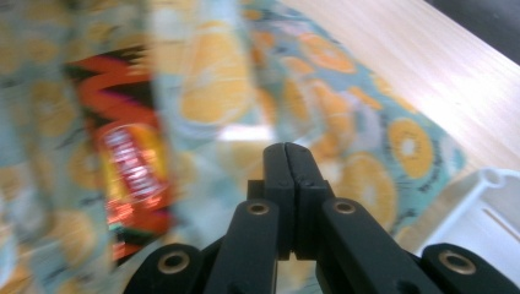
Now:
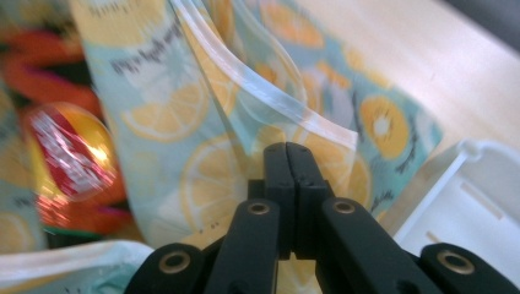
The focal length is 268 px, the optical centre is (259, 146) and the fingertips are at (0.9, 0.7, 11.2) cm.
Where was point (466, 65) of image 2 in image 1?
[490, 93]
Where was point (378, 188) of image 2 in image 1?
[402, 205]
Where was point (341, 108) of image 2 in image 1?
[371, 128]
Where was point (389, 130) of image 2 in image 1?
[414, 152]
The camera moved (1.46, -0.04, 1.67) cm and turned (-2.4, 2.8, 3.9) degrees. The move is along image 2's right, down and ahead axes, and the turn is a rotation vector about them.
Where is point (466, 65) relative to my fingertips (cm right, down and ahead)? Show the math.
In image 1: (490, 93)
Lens distortion: small
Corrected for the turn = (490, 93) rotated by (2.4, -2.8, -3.9) degrees = (466, 69)
Disparity in y = 69 - 65 = 4 px, too small to triangulate
Depth by eye ≈ 26.8 cm
Right of the camera ≈ 21.0 cm
Down from the camera ≈ -8.3 cm
From the fingertips = (right, down, depth) - fingertips = (21.0, -8.3, 26.8) - (0.9, 0.7, 11.2) = (20.1, -9.0, 15.6) cm
If I closed now, would that point be between the fingertips? no
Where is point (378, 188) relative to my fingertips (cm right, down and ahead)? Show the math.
In image 1: (402, 205)
Lens distortion: small
Corrected for the turn = (402, 205) rotated by (2.4, -2.8, -3.9) degrees = (388, 183)
Disparity in x = 388 - 378 = 10 px
Pixels from centre = 388 - 259 = 129 px
Depth = (focal length × move right - pixels from centre × move ahead) / disparity = (268 × 1.46 - 129 × 1.67) / 10 = (391.28 - 215.43) / 10 = 175.85 / 10 = 17.6 cm
Right of the camera = (x - centre x) × depth / focal length = (378 - 259) × 17.6 / 268 = 7.8 cm
Down from the camera = (y - centre y) × depth / focal length = (188 - 146) × 17.6 / 268 = 2.8 cm
From the fingertips = (right, down, depth) - fingertips = (7.8, 2.8, 17.6) - (0.9, 0.7, 11.2) = (6.9, 2.1, 6.4) cm
If I closed now, would that point be between the fingertips? no
